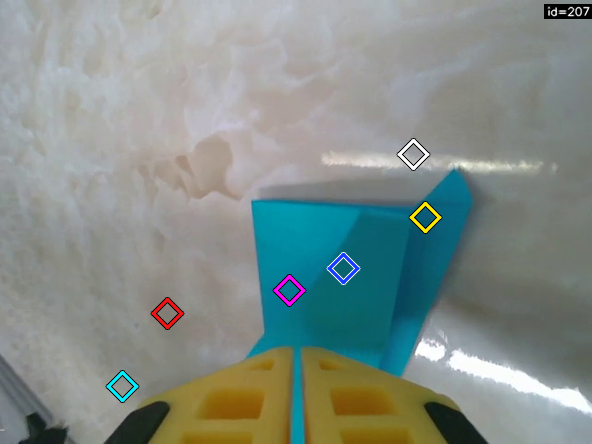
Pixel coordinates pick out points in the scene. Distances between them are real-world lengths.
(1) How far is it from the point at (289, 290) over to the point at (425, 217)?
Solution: 0.059 m
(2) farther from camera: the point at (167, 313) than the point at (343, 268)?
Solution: yes
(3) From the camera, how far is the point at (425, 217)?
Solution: 0.103 m
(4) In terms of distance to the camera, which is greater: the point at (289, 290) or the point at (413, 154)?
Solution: the point at (289, 290)
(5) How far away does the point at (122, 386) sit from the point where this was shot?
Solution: 0.260 m
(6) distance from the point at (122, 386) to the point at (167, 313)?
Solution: 0.103 m
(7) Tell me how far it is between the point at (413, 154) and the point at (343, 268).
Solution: 0.042 m
